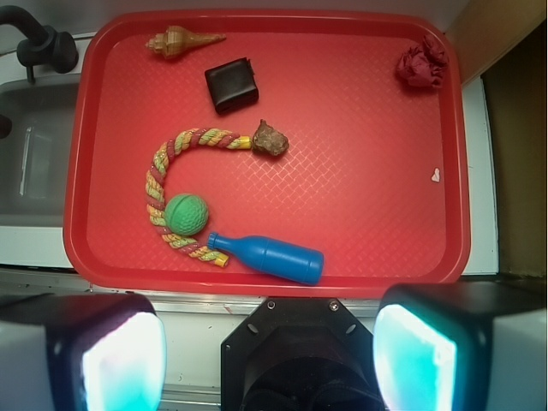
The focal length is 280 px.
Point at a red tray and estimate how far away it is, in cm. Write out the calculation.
Location: (368, 223)
Endpoints: (72, 149), (466, 157)
Size in the image = √((466 − 72)² + (157 − 149)²) = 394 px
True size ≈ 41.4 cm
Depth = focal length × true size ÷ size in the image = 280 × 41.4 ÷ 394 = 29.4 cm
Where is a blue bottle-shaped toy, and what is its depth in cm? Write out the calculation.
Location: (272, 257)
Endpoints: (208, 240), (322, 270)
Size in the image = √((322 − 208)² + (270 − 240)²) = 118 px
True size ≈ 11.3 cm
Depth = focal length × true size ÷ size in the image = 280 × 11.3 ÷ 118 = 26.8 cm
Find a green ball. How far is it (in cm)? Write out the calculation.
Location: (186, 214)
Endpoints: (186, 194), (186, 235)
Size in the image = 235 − 194 = 41 px
True size ≈ 4.0 cm
Depth = focal length × true size ÷ size in the image = 280 × 4.0 ÷ 41 = 27.3 cm
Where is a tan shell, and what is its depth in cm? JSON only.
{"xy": [175, 40], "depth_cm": 29.4}
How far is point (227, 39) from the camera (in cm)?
31.0
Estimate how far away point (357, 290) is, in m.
0.267
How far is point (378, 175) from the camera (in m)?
0.293
